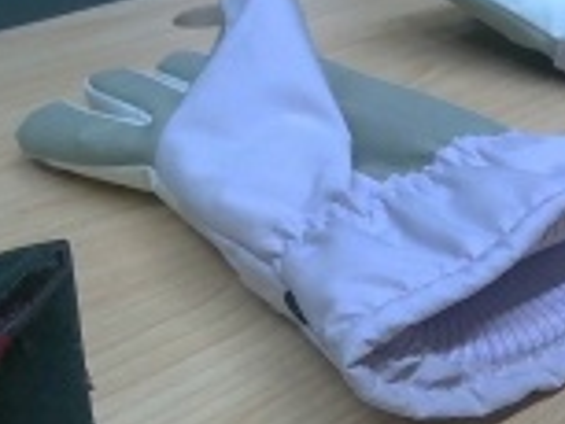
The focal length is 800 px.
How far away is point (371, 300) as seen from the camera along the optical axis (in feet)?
0.539

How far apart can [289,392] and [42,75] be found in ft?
0.959

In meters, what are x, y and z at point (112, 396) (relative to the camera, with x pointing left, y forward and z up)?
(0.041, 0.205, -0.046)

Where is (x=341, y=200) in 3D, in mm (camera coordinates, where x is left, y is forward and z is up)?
(-16, 209, 3)

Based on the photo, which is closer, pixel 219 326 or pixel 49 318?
pixel 49 318

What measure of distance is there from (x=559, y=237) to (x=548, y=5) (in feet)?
0.643

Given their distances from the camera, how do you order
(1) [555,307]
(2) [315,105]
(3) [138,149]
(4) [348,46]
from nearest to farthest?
(1) [555,307]
(2) [315,105]
(3) [138,149]
(4) [348,46]

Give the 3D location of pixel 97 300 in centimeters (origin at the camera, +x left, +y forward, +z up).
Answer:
(5.3, 24.4, -2.6)

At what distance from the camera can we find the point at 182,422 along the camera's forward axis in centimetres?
19.2

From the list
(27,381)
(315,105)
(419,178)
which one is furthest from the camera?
(315,105)

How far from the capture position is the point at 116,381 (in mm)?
210

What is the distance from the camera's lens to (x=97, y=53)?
458 mm

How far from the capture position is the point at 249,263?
0.686 feet

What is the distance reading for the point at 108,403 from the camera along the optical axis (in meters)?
0.203

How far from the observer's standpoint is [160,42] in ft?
1.517

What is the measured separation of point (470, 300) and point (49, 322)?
0.116 meters

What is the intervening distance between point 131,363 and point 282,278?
5.2cm

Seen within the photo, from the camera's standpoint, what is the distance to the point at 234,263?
216 millimetres

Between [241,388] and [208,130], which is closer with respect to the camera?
[241,388]

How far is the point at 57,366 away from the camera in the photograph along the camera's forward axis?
0.284ft

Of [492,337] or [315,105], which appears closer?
[492,337]

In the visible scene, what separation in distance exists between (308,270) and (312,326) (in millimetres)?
15

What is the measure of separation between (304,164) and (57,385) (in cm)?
14.7
